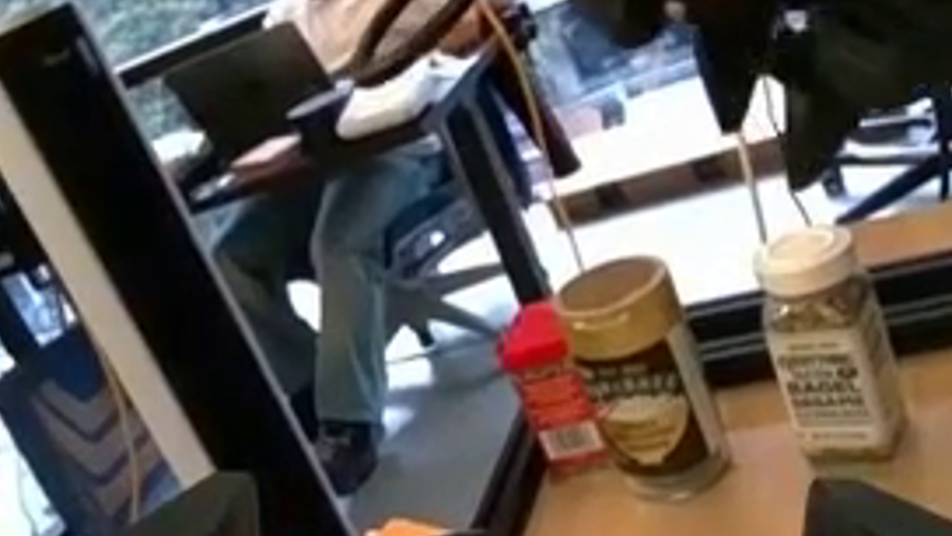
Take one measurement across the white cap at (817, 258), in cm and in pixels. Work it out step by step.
Actual span ≈ 4.1 cm
Opposite edges: (756, 269), (853, 253)
Span in the image = √((853 − 756)² + (269 − 253)²) = 98 px
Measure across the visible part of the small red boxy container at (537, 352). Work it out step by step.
Actual span ≈ 9.1 cm
Opposite edges: (518, 313), (580, 469)
Span in the image = √((580 − 518)² + (469 − 313)²) = 168 px
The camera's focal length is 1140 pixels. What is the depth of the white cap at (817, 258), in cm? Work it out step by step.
Depth = focal length × actual span ÷ span in the image = 1140 × 4.1 ÷ 98 = 47.7 cm
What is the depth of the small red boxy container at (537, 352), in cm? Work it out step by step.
Depth = focal length × actual span ÷ span in the image = 1140 × 9.1 ÷ 168 = 61.8 cm
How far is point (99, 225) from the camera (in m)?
1.252
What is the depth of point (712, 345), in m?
0.654
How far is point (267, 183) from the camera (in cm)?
208.7
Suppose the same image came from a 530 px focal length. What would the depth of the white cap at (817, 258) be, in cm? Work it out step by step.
Depth = focal length × actual span ÷ span in the image = 530 × 4.1 ÷ 98 = 22.2 cm
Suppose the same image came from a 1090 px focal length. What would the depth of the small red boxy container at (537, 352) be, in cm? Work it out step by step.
Depth = focal length × actual span ÷ span in the image = 1090 × 9.1 ÷ 168 = 59.0 cm
